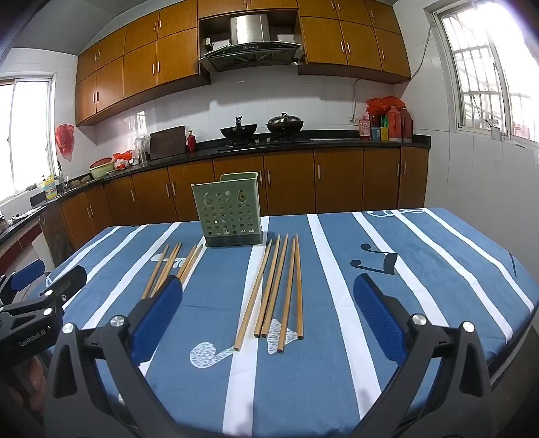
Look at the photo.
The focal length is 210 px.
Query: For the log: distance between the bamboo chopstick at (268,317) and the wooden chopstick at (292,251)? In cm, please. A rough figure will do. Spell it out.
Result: Seventeen centimetres
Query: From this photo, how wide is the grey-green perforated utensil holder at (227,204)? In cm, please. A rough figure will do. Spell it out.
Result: Thirteen centimetres
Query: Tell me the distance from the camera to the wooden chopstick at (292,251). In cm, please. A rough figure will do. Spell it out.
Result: Forty centimetres
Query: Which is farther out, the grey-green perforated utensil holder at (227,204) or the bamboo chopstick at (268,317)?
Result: The grey-green perforated utensil holder
